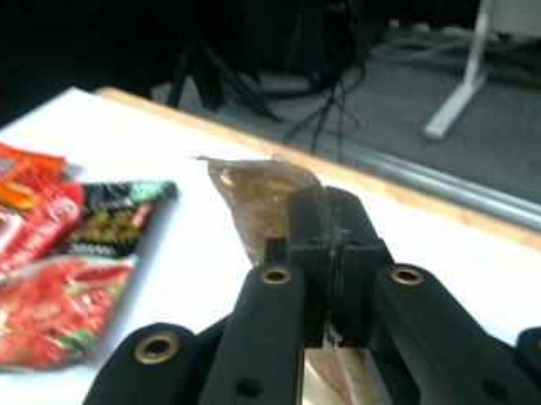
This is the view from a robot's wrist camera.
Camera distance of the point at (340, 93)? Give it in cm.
165.0 cm.
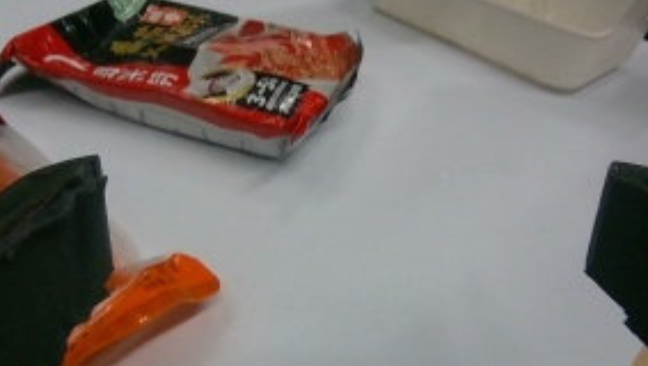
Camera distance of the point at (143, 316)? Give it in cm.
16.2 cm.
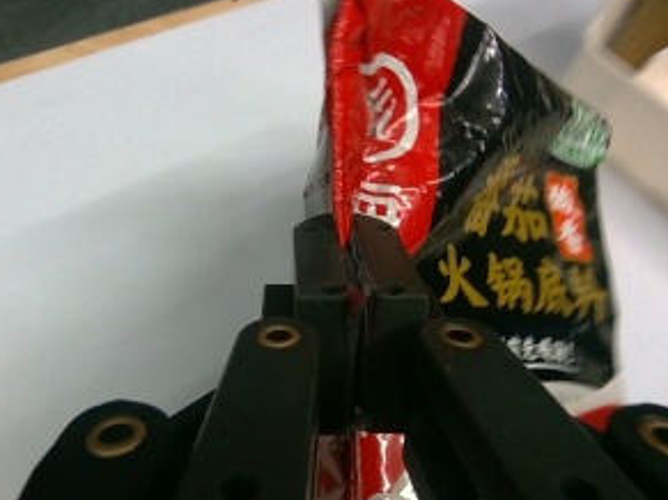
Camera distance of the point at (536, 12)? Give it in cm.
38.0 cm.
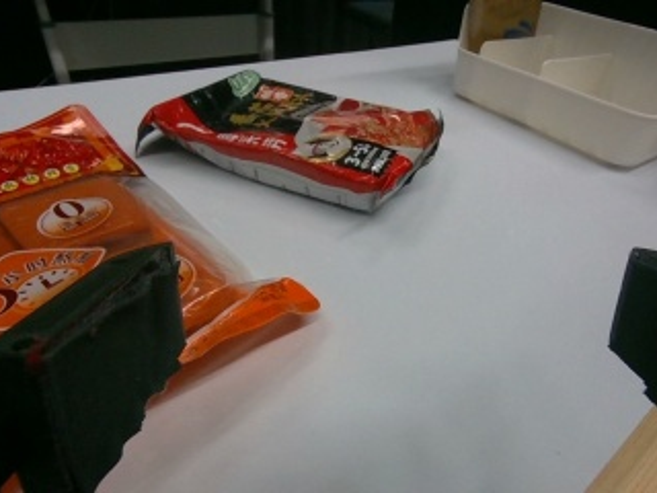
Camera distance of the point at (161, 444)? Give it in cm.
16.3 cm.
